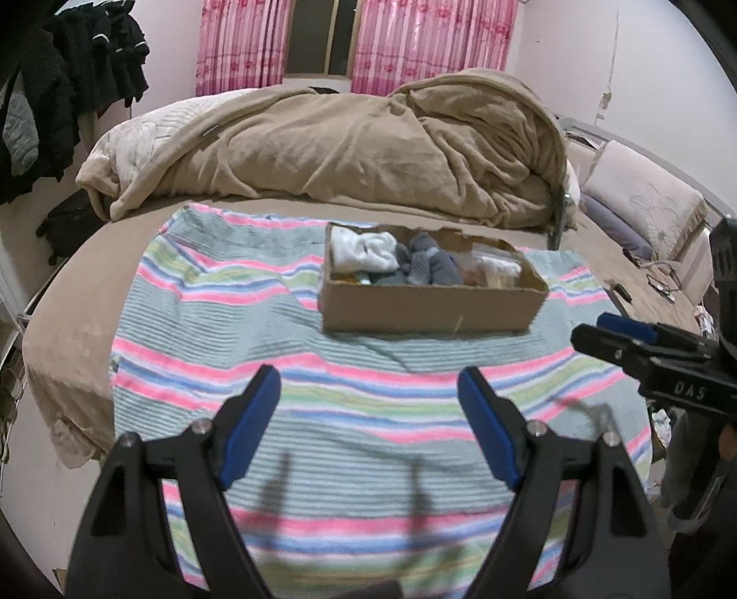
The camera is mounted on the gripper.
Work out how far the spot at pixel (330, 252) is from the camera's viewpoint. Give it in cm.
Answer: ~28.3 centimetres
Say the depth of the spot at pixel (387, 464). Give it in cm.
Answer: ~16.6 centimetres
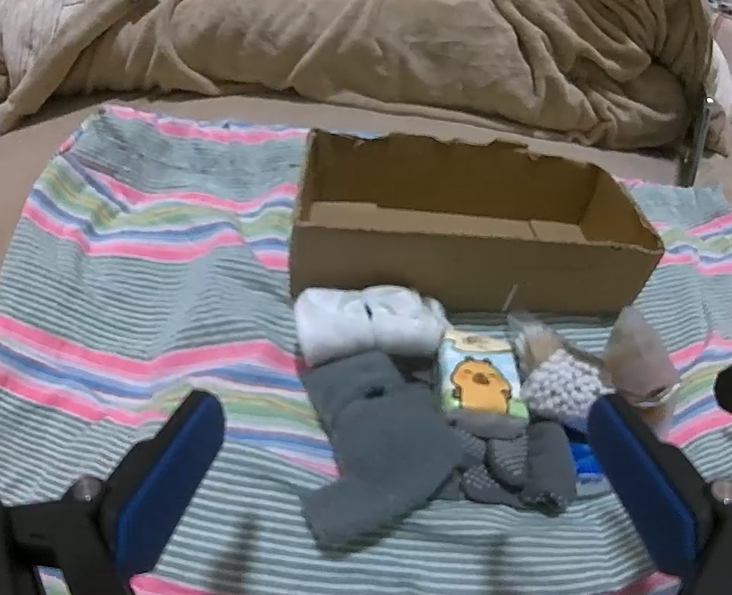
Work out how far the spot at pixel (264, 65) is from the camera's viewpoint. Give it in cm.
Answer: ~51.9 centimetres
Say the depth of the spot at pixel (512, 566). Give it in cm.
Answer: ~16.9 centimetres
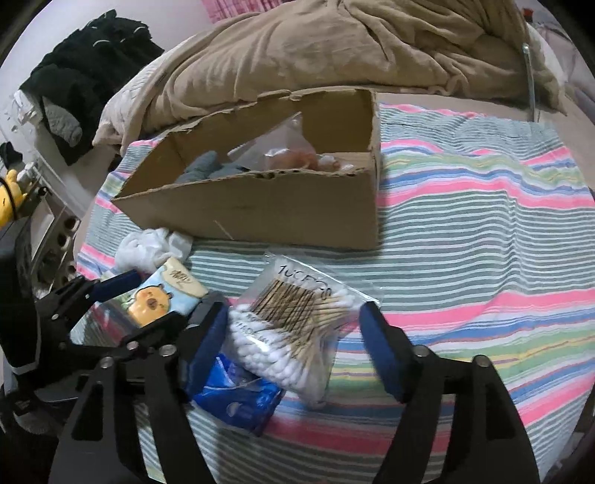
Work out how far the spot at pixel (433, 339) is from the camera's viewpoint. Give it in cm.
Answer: ~10.1 centimetres
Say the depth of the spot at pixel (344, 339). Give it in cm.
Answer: ~13.2 centimetres
